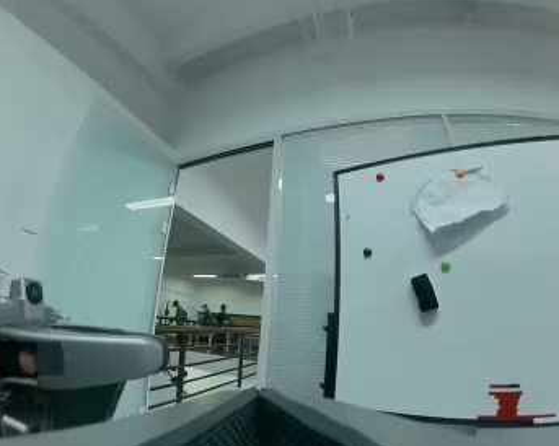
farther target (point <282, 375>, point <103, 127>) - Point <103, 127>
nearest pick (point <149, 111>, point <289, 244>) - Point <289, 244>
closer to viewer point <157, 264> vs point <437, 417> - Point <437, 417>
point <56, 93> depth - 1.11 meters
